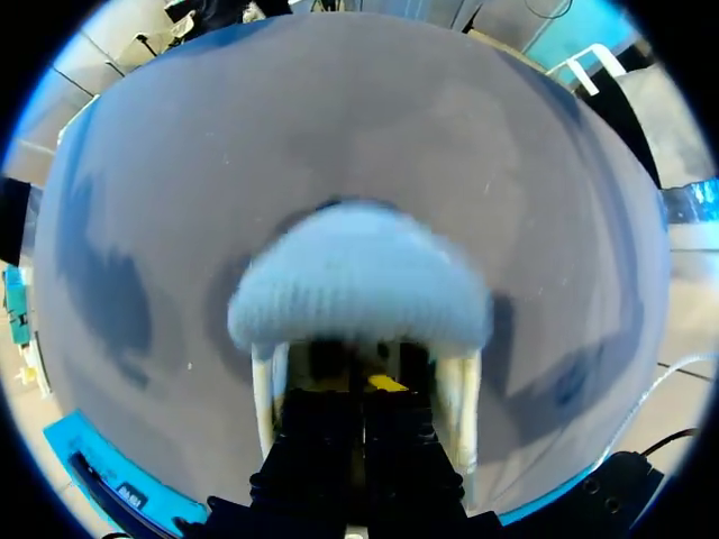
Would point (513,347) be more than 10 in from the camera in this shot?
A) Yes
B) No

B

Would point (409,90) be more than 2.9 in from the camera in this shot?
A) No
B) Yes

B

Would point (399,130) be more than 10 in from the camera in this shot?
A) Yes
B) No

B

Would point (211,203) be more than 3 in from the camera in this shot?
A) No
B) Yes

B

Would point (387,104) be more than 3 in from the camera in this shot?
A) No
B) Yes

B

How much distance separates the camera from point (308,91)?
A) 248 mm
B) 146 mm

B

